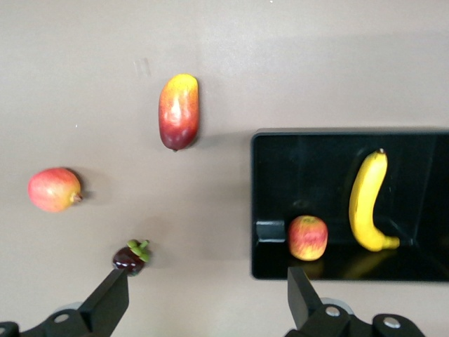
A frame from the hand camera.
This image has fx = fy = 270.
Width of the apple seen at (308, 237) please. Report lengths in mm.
69 mm, roughly.
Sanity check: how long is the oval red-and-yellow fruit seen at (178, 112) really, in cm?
Roughly 11.7 cm at its longest.
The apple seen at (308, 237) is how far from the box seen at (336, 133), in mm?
The distance is about 178 mm.
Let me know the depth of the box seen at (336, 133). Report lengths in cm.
42.4 cm.
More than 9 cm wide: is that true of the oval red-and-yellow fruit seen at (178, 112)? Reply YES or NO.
NO
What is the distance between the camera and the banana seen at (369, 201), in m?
0.453 m.
